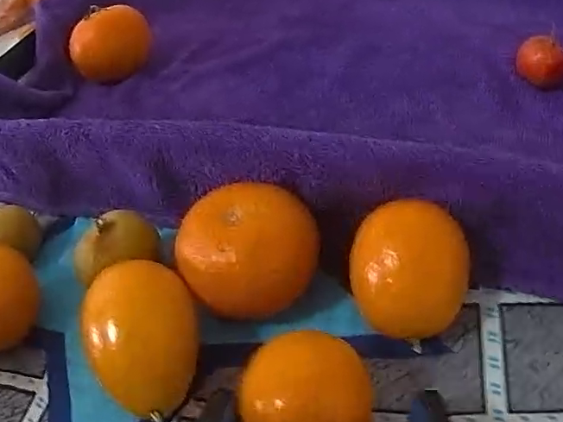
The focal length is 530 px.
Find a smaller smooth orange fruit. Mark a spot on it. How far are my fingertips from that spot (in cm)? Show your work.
Where the fingertips would meet: at (328, 416), depth ≈ 12.9 cm
Smaller smooth orange fruit: at (306, 388), depth ≈ 10.8 cm
Forward = object depth - fingertip depth = 10.8 - 12.9 = -2.1 cm
Right of the fingertips ≈ -0.5 cm
Down from the fingertips ≈ -1.2 cm
Total distance = √(forward² + right² + down²) = √((-2.1)² + (-0.5)² + (-1.2)²) = 2.5 cm
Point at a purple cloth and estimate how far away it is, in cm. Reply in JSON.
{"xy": [350, 72], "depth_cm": 22.0}
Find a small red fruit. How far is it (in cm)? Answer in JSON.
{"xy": [541, 61], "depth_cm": 19.4}
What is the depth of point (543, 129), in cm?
18.3
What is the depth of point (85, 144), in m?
0.160
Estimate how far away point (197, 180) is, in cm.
15.5
